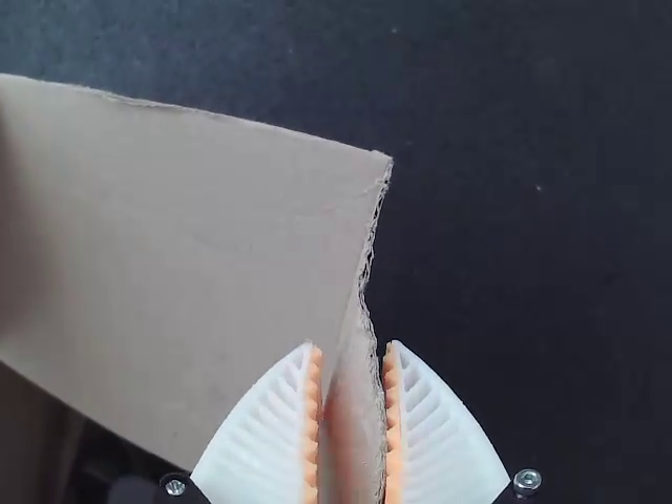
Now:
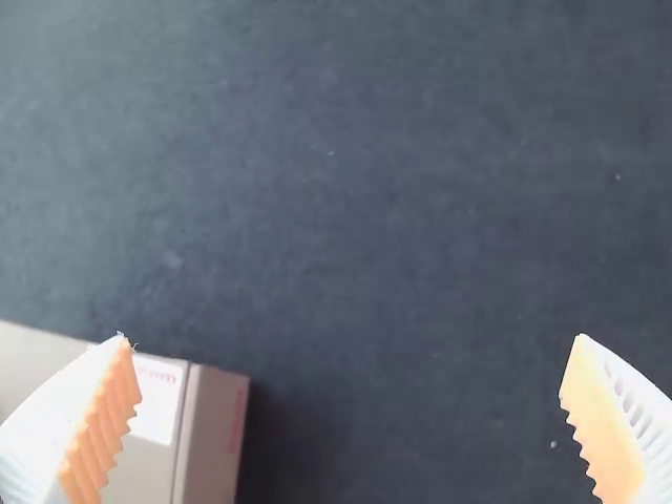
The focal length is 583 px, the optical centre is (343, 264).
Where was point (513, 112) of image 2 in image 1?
out of view
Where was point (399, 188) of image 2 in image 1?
[616, 268]
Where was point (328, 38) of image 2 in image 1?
[549, 15]
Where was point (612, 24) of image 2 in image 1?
out of view
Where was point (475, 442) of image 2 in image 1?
out of view
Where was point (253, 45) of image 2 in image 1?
out of view
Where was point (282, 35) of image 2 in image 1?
out of view
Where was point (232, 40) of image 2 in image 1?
out of view
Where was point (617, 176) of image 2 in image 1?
out of view
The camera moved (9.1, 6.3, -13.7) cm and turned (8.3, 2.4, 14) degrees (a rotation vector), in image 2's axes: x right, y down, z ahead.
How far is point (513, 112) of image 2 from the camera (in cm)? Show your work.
In image 1: out of view, so can't triangulate
Estimated depth ≈ 41.3 cm
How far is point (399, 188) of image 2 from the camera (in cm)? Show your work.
In image 1: (616, 268)
Lens distortion: too large to triangulate
Estimated depth ≈ 41.1 cm
